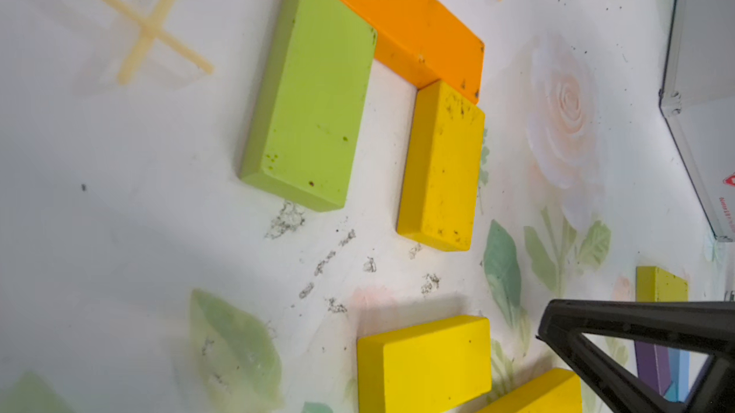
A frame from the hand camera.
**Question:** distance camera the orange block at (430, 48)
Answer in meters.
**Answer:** Estimated at 0.152 m.

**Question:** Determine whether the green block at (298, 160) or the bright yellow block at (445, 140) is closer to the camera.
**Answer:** That would be the green block.

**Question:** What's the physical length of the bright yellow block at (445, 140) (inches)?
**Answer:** It measures roughly 2.4 in.

